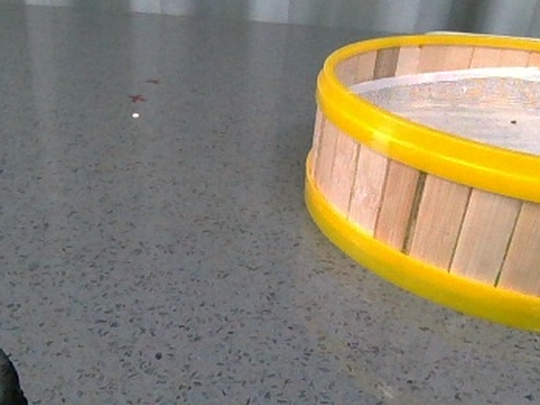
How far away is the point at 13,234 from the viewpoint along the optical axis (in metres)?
0.277

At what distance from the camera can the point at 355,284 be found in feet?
0.857

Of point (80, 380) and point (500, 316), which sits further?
point (500, 316)

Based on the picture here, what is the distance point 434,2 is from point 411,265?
1.918 feet

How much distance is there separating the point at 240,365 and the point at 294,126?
0.258 metres

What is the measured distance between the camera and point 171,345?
215mm

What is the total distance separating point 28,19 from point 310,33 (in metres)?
0.331

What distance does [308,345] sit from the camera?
8.75 inches

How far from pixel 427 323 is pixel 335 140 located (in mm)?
89

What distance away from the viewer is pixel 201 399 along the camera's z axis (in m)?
0.192

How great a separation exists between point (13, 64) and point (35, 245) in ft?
1.091

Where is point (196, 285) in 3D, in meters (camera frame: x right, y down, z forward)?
(-0.030, 0.034, 0.250)

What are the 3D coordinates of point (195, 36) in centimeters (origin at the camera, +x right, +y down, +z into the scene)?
(-8.3, -18.1, 70.3)

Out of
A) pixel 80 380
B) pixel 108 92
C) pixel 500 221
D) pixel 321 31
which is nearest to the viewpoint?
pixel 80 380

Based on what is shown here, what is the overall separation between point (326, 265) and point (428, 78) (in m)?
0.187

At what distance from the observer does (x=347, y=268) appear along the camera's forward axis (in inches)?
10.73

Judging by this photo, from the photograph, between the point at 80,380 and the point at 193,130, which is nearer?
the point at 80,380

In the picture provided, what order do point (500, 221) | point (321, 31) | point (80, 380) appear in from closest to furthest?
point (80, 380) → point (500, 221) → point (321, 31)

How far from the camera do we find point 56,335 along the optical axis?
214mm

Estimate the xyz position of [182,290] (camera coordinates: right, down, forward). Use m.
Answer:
(-0.035, 0.035, 0.247)

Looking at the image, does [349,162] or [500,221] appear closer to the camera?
[500,221]

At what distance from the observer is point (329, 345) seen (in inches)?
8.79

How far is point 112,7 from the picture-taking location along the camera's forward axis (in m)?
0.794
